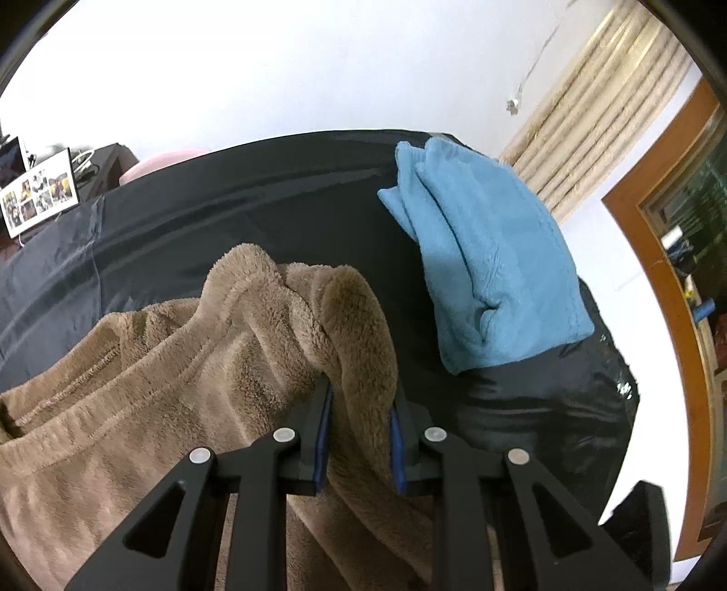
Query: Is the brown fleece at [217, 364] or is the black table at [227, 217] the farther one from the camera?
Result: the black table
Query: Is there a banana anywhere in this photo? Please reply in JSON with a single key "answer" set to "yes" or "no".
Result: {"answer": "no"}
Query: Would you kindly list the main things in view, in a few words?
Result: Brown fabric, folded blue cloth, black-covered surface, curtain, gripper fingers
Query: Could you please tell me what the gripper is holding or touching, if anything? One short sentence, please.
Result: The gripper has a fold of the fuzzy brown fabric between its fingers.
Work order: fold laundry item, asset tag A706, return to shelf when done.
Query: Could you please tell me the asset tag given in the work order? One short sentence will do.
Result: The asset tag in the work order is A706.
